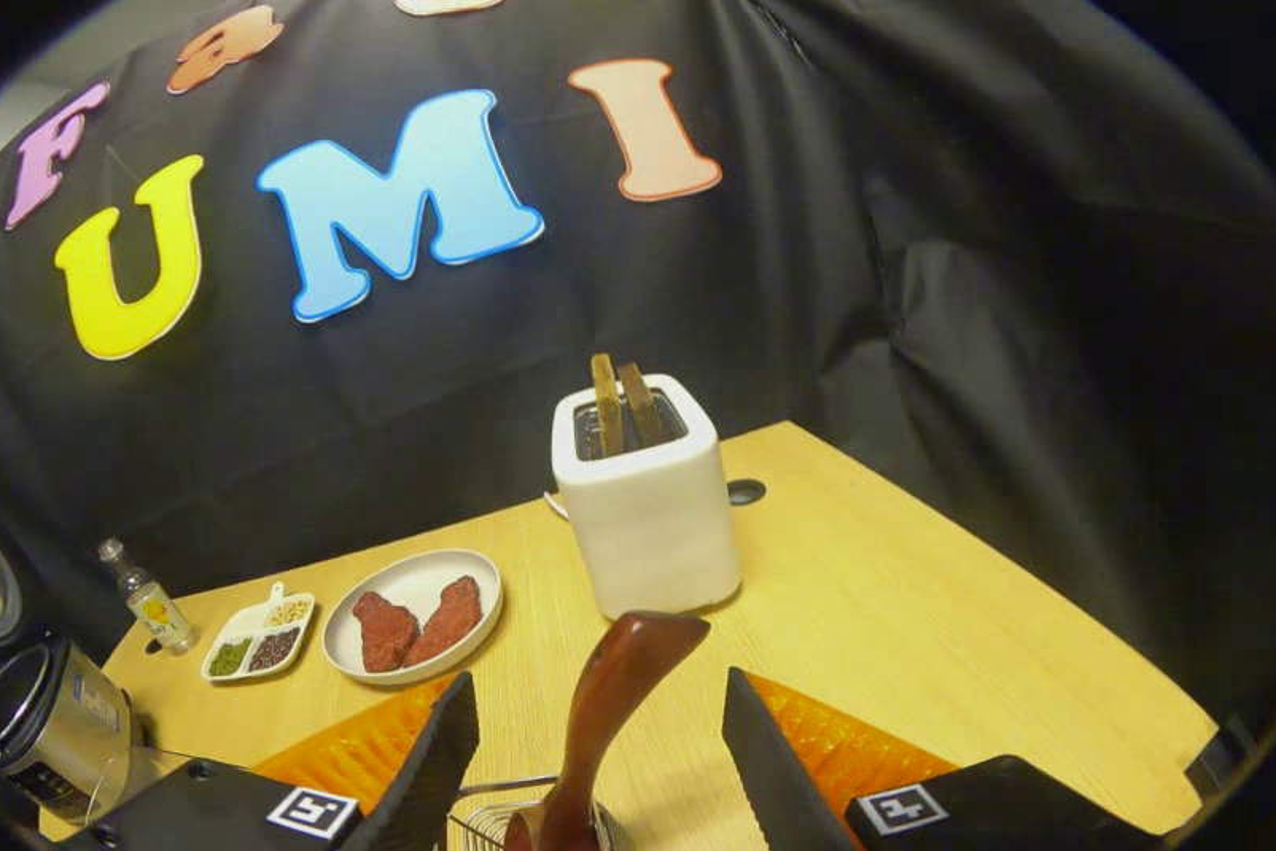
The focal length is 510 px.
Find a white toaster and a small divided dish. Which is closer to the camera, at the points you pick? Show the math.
White toaster: at (645, 498), depth ≈ 33.6 cm
Small divided dish: at (260, 635), depth ≈ 47.4 cm
Compare the depths: 33.6 < 47.4
Answer: white toaster
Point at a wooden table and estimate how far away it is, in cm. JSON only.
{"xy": [944, 632], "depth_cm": 28.2}
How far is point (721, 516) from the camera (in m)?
0.356
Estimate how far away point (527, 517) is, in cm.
63.5
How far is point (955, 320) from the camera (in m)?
0.612
